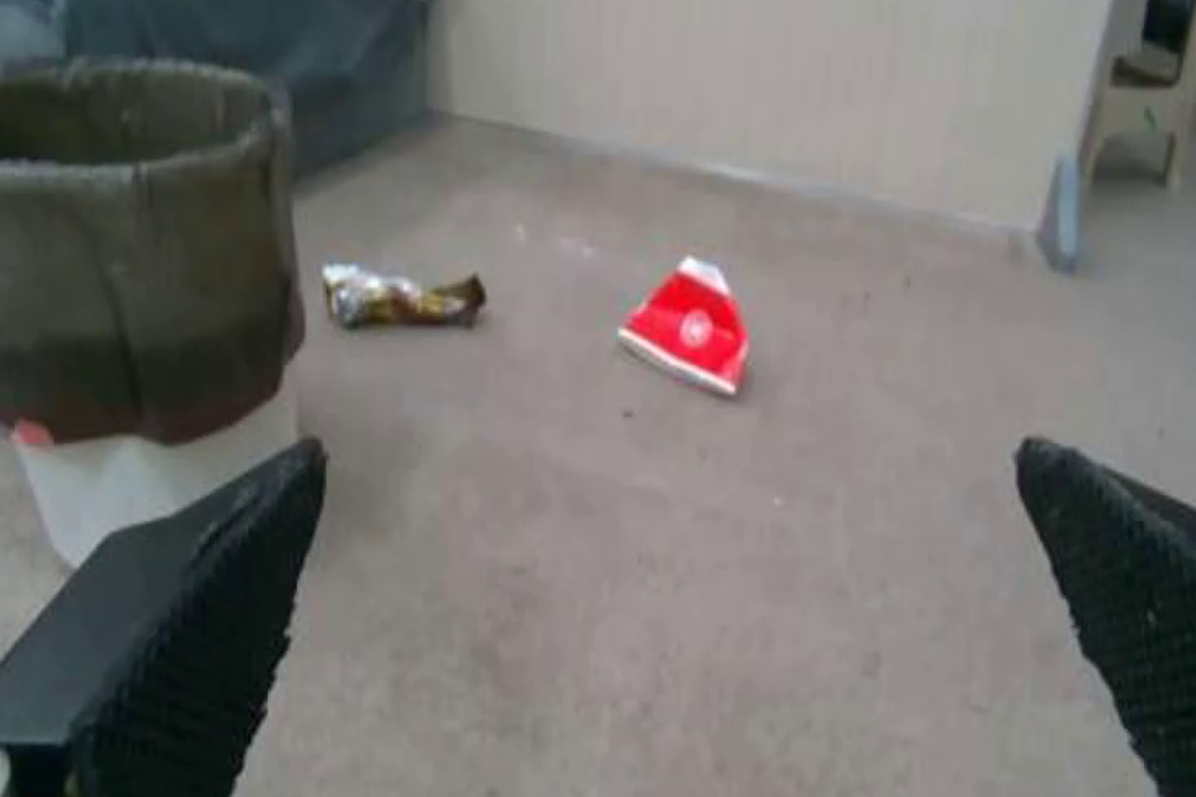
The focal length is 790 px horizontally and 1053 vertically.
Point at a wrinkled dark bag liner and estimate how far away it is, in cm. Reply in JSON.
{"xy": [98, 206], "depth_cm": 45.0}
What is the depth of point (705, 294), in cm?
94.0
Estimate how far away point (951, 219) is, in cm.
140.8
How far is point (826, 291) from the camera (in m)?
1.109
